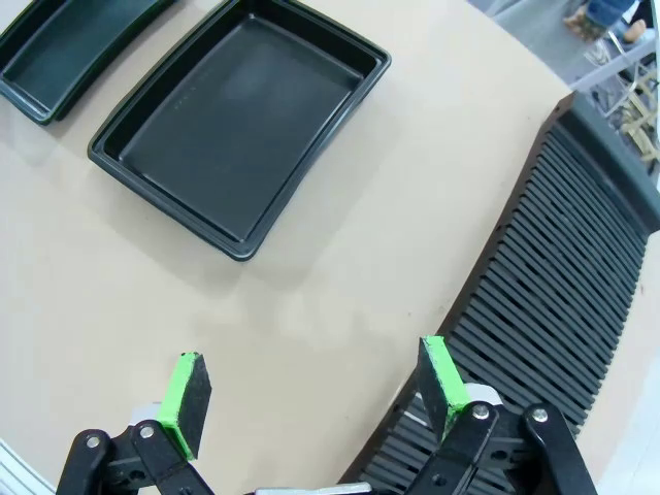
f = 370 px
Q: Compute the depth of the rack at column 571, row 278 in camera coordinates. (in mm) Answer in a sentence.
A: It's 273mm away.
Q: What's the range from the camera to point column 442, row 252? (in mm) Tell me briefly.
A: Roughly 273mm from the viewpoint.
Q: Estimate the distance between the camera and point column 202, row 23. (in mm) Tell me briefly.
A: Estimated at 227mm.
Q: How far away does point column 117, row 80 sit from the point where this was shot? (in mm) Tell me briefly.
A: Approximately 240mm.
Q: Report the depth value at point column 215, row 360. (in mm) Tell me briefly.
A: Roughly 232mm.
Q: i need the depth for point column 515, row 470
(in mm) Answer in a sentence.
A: Point column 515, row 470 sits about 85mm away.
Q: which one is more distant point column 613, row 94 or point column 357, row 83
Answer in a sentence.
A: Point column 613, row 94, it's more distant.
